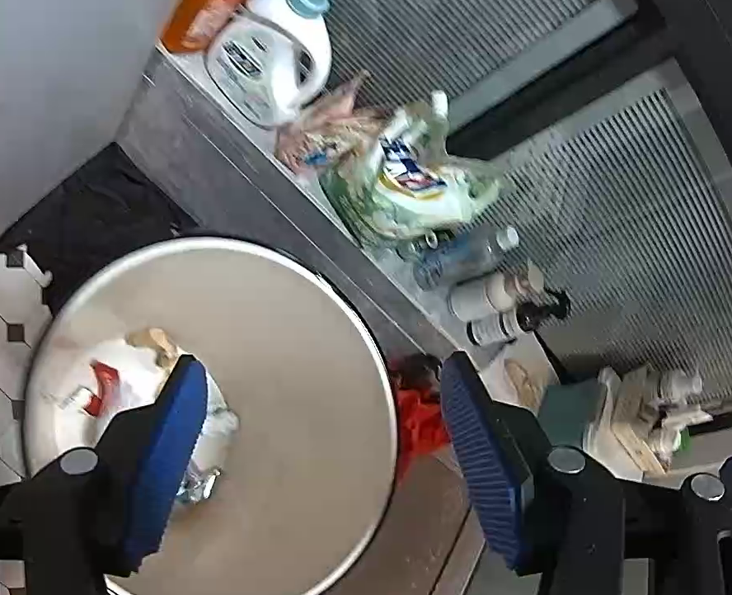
Along the camera's viewing axis, the trash at column 124, row 384 is 431 mm out.
Seen from the camera, the round metal bin at column 322, row 582 lies at a depth of 290 mm.
The actual distance between the trash at column 124, row 384 and the round metal bin at column 322, row 582 is close to 263 mm.
The 3D distance between the spot at column 68, row 55 and the spot at column 96, row 115 comes to 255 mm.
Looking through the camera, the spot at column 126, row 125 is about 829 mm away.
In the depth comparison of the spot at column 106, row 285 and the spot at column 96, row 115, the closer one is the spot at column 106, row 285.
The distance separating the spot at column 126, row 125 and the spot at column 163, row 265 is roughly 697 mm.
Measured point to point, the spot at column 514, row 11 and the spot at column 106, row 285 are 576 mm apart.
